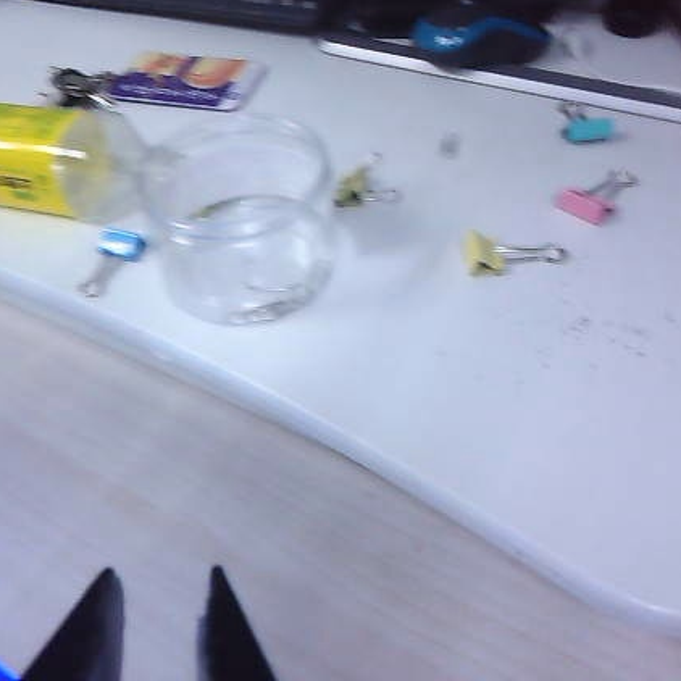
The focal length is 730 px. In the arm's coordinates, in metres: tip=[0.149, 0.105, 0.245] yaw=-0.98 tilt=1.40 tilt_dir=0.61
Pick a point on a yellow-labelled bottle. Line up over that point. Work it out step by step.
Yellow-labelled bottle: at (20, 155)
Going straight down, the gripper lands: below the picture
Error right in the picture ~ -0.141 m
Error up in the picture ~ 0.332 m
Picture right, in the arm's axes = (cos(yaw), sin(yaw)) = (cos(-0.98), sin(-0.98)) = (0.557, -0.830)
Picture up, in the arm's axes = (-sin(yaw), cos(yaw)) = (0.830, 0.557)
Move = error right * picture right + error up * picture up = -0.141 * (0.557, -0.830) + 0.332 * (0.830, 0.557) = (0.197, 0.302) m
New position = tip + move = (0.149, 0.105) + (0.197, 0.302) = (0.346, 0.407) m
Distance to move = sqrt(0.197**2 + 0.302**2) = 0.361 m
Already lined up (within 0.02 m)? 0.361 >= 0.02, so no
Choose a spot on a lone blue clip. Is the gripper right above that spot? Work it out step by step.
Lone blue clip: at (118, 246)
Going straight down, the gripper lands: below the picture
Error right in the picture ~ -0.085 m
Error up in the picture ~ 0.295 m
Picture right, in the arm's axes = (cos(yaw), sin(yaw)) = (cos(-0.98), sin(-0.98)) = (0.557, -0.830)
Picture up, in the arm's axes = (-sin(yaw), cos(yaw)) = (0.830, 0.557)
Move = error right * picture right + error up * picture up = -0.085 * (0.557, -0.830) + 0.295 * (0.830, 0.557) = (0.198, 0.235) m
New position = tip + move = (0.149, 0.105) + (0.198, 0.235) = (0.347, 0.340) m
Distance to move = sqrt(0.198**2 + 0.235**2) = 0.307 m
Lined up (within 0.02 m)? 0.307 >= 0.02, so no
